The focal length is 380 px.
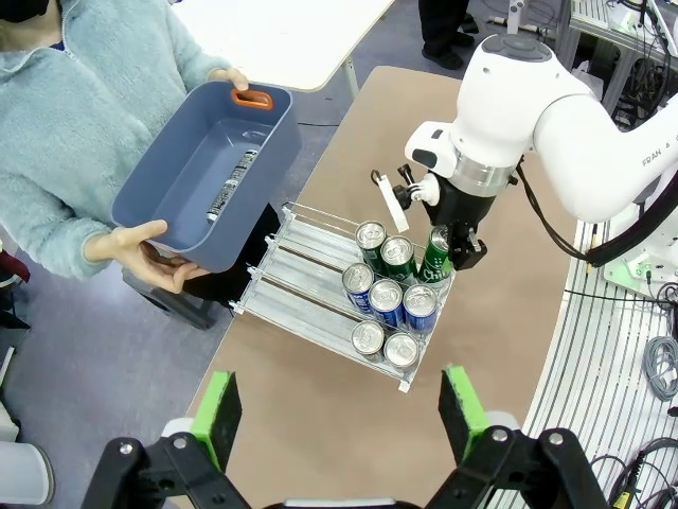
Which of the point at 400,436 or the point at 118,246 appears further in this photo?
the point at 400,436

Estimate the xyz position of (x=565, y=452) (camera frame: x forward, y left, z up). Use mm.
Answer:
(81, -60, -53)

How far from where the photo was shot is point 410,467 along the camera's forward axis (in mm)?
585

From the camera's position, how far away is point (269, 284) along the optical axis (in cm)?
76.5

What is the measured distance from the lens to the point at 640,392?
64.1 centimetres

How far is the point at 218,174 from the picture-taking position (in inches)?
24.40

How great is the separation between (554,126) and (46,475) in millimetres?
2586

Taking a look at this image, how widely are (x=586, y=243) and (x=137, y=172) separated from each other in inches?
38.21

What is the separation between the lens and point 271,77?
1.05 meters

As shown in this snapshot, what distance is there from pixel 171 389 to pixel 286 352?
1265mm

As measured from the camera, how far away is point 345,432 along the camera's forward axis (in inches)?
24.83

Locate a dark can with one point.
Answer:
(230,186)

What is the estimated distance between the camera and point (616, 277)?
74.6cm

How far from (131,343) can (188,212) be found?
1555 mm

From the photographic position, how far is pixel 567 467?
0.248 feet

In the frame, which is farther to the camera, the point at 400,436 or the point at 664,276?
the point at 664,276

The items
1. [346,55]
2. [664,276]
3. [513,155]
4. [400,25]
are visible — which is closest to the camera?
[513,155]

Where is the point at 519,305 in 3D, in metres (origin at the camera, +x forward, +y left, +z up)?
(0.659, -0.334, -0.092)
